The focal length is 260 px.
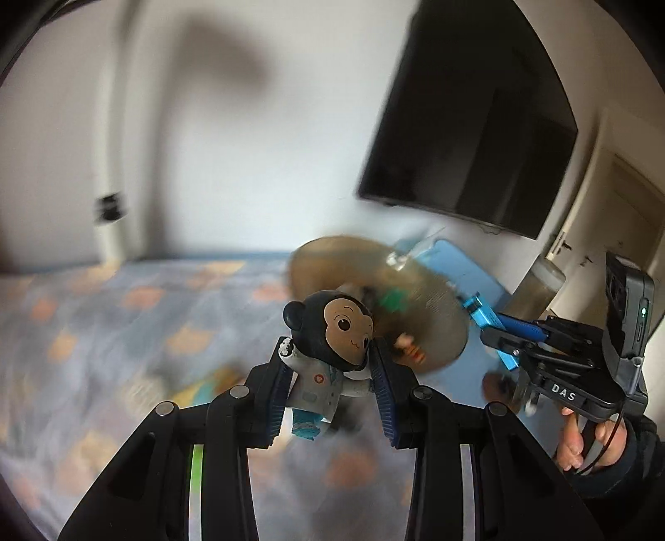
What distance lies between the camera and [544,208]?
651mm

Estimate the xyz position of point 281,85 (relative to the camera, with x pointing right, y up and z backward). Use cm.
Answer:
(-6.7, 27.0, -27.9)

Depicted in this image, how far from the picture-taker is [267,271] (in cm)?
40.1

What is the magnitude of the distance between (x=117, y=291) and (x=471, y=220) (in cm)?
66.1

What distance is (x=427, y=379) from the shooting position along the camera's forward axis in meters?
0.315

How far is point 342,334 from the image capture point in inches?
4.33

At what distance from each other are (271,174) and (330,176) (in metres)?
0.104

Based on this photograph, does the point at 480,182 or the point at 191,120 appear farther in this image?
the point at 480,182

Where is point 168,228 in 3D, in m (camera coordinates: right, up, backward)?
(-0.255, 0.079, -0.342)

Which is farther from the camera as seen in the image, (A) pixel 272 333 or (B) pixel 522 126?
(B) pixel 522 126

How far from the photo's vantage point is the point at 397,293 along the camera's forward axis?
427 millimetres

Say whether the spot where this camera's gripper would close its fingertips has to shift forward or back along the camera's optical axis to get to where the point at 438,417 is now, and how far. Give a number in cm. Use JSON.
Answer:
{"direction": "back", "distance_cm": 6.7}

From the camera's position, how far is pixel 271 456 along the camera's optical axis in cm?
19.4

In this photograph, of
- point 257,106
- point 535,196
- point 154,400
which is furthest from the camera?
point 535,196

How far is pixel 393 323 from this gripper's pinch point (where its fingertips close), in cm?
27.9

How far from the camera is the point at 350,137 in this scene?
1.240ft

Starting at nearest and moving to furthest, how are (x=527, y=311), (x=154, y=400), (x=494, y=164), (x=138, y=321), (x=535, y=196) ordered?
(x=154, y=400) → (x=138, y=321) → (x=527, y=311) → (x=494, y=164) → (x=535, y=196)

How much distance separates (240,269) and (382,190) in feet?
0.794

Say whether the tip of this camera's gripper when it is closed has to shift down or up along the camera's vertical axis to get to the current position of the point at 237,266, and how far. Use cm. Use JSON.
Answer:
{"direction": "up", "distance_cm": 5.3}

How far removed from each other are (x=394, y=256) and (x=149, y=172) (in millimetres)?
425

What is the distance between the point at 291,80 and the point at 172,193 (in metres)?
0.239

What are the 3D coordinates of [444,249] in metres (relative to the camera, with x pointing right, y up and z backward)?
(0.283, 0.071, -0.581)

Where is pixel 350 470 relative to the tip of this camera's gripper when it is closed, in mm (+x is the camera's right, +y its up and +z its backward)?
(21, -154, -68)

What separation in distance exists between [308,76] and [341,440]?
1.516 feet

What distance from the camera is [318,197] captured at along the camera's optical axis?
16.99 inches

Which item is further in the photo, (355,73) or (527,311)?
(527,311)

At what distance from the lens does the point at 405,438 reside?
0.064 metres
